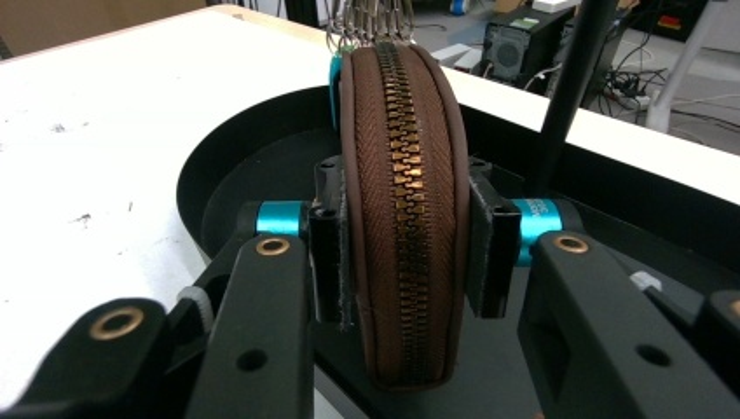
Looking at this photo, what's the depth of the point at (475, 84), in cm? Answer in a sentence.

From the lens, the point at (475, 84) is about 33.9 cm away.

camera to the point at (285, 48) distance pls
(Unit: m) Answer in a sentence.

In camera coordinates, the point at (285, 48) has a depth of 0.373 m.

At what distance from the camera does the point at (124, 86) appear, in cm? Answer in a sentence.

Measured from the camera, the point at (124, 86) is 32.3 cm away.

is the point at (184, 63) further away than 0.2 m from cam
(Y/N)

Y

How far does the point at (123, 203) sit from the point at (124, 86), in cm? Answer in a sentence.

In the real scene, the point at (124, 86) and the point at (123, 203) are separated by 17.0 cm, point to point.

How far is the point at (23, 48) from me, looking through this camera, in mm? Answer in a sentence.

The camera sees the point at (23, 48) at a depth of 1326 mm.

